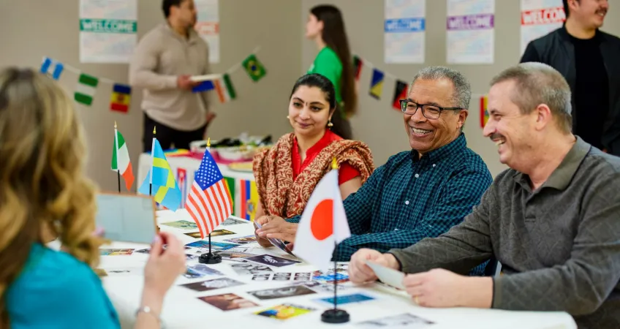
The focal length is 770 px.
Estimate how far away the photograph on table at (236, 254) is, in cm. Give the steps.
Edges: (219, 255), (255, 255)
True size ≈ 11.2 cm
Size in the image = 255 - 219 = 36 px
Distance = focal length · true size / size in the image = 770 · 11.2 / 36 = 239.6 cm
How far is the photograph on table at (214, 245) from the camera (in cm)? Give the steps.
Edges: (189, 243), (236, 246)
True size ≈ 15.8 cm
Size in the image = √((236 - 189)² + (246 - 243)²) = 47 px
Distance = focal length · true size / size in the image = 770 · 15.8 / 47 = 258.9 cm
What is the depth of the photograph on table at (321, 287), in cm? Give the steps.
Edges: (300, 284), (348, 288)
True size ≈ 12.9 cm
Size in the image = √((348 - 300)² + (288 - 284)²) = 48 px
Distance = focal length · true size / size in the image = 770 · 12.9 / 48 = 206.9 cm
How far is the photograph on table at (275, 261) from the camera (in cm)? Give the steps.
Edges: (244, 258), (299, 262)
True size ≈ 17.0 cm
Size in the image = √((299 - 244)² + (262 - 258)²) = 55 px
Distance = focal length · true size / size in the image = 770 · 17.0 / 55 = 238.0 cm
